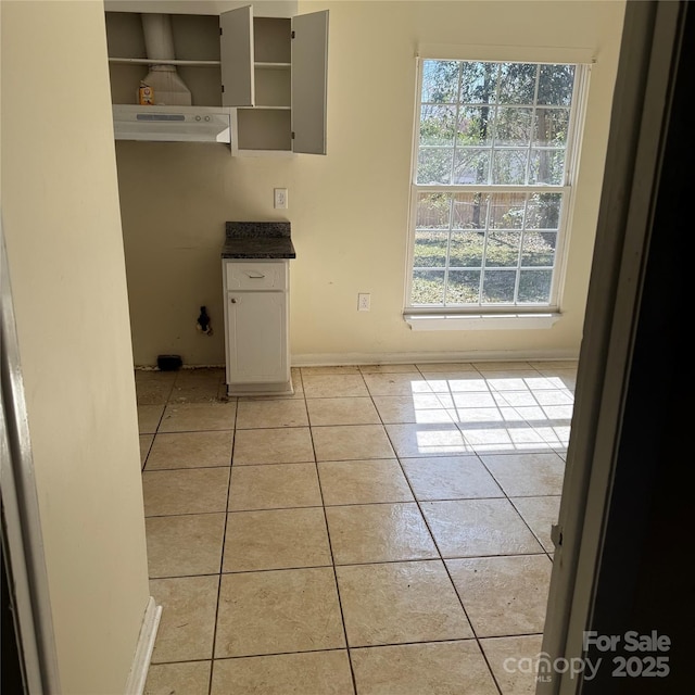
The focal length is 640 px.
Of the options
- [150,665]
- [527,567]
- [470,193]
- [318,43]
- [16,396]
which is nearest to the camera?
[16,396]

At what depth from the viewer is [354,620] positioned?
205 cm

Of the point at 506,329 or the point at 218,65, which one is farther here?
the point at 506,329

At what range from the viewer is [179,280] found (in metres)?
4.12

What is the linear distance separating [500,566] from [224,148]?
286 centimetres

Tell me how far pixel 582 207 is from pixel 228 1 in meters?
2.53

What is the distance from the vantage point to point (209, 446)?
3.21 meters

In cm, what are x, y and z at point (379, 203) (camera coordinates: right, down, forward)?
(20, -92, 411)

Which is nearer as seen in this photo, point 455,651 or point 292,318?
point 455,651

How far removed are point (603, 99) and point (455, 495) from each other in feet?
9.22

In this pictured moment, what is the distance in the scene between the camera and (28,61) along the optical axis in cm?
105

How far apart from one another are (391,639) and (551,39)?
11.7 feet

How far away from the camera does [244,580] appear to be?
7.30ft

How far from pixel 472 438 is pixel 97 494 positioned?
7.51ft

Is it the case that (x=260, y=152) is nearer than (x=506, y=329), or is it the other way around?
(x=260, y=152)

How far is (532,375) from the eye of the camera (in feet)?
14.1

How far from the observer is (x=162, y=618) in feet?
6.69

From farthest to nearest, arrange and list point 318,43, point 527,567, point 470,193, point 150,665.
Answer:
point 470,193 → point 318,43 → point 527,567 → point 150,665

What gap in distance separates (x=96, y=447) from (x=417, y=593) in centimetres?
125

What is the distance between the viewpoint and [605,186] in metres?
0.87

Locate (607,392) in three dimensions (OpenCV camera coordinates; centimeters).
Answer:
(35, 6, 88)

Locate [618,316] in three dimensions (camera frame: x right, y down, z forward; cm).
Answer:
(35, -4, 84)

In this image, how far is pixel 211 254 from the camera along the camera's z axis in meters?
4.09
